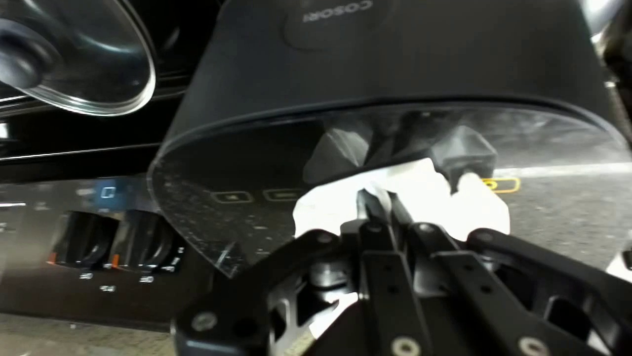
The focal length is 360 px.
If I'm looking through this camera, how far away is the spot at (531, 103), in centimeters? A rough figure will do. 13 cm
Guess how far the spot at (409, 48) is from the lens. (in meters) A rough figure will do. 0.15 m
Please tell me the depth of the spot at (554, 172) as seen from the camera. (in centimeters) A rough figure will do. 15 cm
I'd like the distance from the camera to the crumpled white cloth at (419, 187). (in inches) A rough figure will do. 6 in
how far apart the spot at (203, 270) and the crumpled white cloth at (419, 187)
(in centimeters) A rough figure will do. 23 cm
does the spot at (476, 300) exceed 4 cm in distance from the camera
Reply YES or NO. YES
